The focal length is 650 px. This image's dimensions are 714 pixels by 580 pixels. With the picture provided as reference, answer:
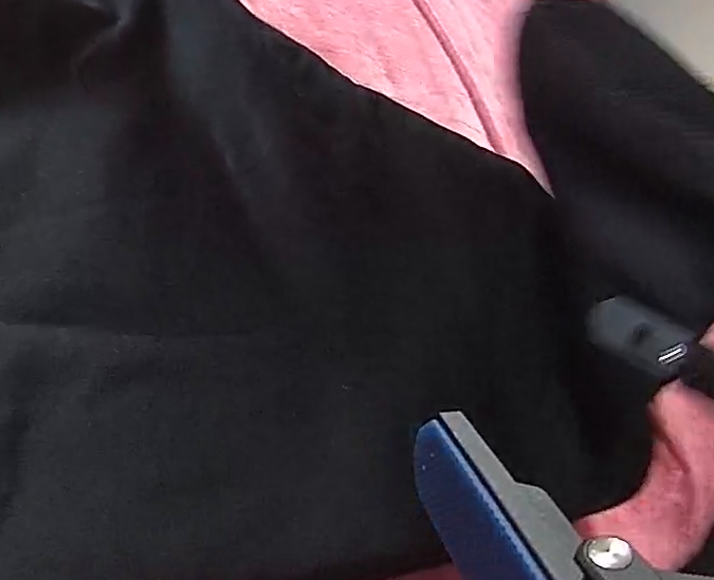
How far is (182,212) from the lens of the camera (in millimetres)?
196

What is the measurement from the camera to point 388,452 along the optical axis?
22.4 cm

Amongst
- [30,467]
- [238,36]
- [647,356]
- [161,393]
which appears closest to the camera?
[30,467]

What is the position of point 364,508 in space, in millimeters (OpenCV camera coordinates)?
(5, 72, 209)

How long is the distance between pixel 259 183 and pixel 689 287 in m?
0.196

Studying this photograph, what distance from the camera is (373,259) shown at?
0.801ft

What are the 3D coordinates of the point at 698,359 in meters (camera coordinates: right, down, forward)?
(0.152, 0.032, 0.256)

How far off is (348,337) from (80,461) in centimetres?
10.3

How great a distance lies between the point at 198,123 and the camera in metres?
0.204

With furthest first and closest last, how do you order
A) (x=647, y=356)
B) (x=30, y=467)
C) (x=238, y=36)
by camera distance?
(x=647, y=356)
(x=238, y=36)
(x=30, y=467)

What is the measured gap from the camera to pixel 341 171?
0.240 m

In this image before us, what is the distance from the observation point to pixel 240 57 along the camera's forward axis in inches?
8.49

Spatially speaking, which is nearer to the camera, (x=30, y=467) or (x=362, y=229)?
(x=30, y=467)

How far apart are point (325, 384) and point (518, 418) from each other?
117 millimetres

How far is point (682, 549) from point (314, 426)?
0.443m

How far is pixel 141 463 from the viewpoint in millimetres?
161

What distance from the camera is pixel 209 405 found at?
18.1cm

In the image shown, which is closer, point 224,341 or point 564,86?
point 224,341

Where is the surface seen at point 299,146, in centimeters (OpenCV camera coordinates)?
(-2.0, -5.1, 22.9)

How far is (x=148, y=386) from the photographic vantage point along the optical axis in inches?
6.71
